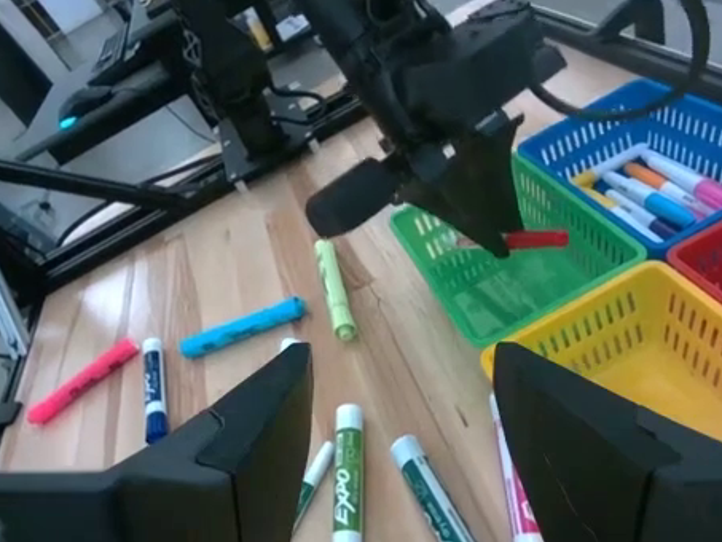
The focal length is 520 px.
Depth reading at the spot at (659, 74)? I need it in meters.

0.479 metres

Checking: how far is the spot at (212, 184) from my camera right now? I need it in meters.

0.662 metres

Depth reading at the spot at (710, 184)? I need it in meters.

0.349 metres

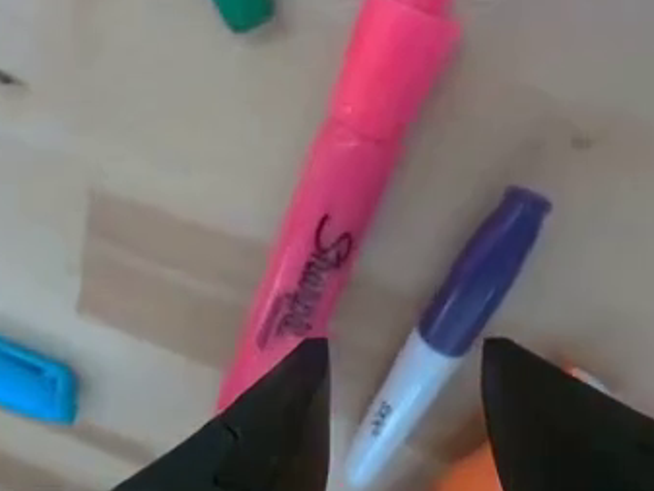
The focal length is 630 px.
Depth reading at the spot at (39, 243)? I need it in meters.

0.159 metres

Checking: how far is the spot at (30, 72) from my camera right now? I need it in meters.

0.142 metres

Depth reading at the spot at (460, 406)? I need it in meters.

0.143 metres

